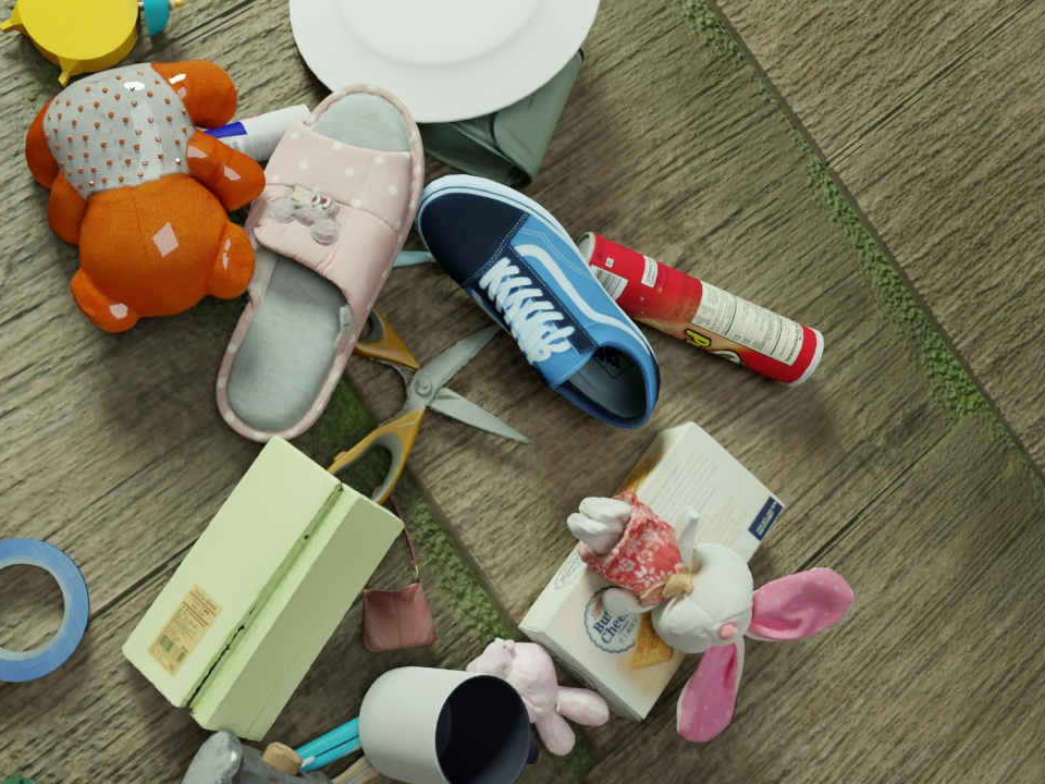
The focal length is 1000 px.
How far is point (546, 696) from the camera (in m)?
0.716
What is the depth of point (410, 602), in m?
0.726
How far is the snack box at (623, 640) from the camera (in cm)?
77.2
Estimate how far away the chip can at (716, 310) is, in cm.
81.6
